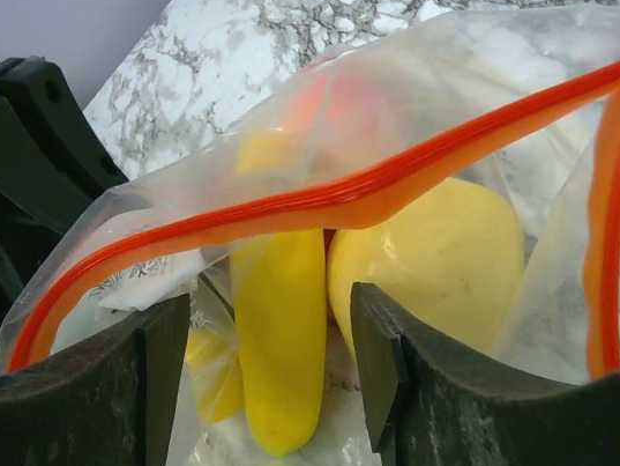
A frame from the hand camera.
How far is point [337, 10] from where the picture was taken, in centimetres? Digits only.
34.5
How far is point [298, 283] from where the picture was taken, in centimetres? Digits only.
19.0
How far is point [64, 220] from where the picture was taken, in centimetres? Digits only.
14.9
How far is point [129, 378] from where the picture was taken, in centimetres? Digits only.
8.8
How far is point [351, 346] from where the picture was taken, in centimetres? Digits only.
19.4
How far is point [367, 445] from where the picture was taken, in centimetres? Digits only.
20.6
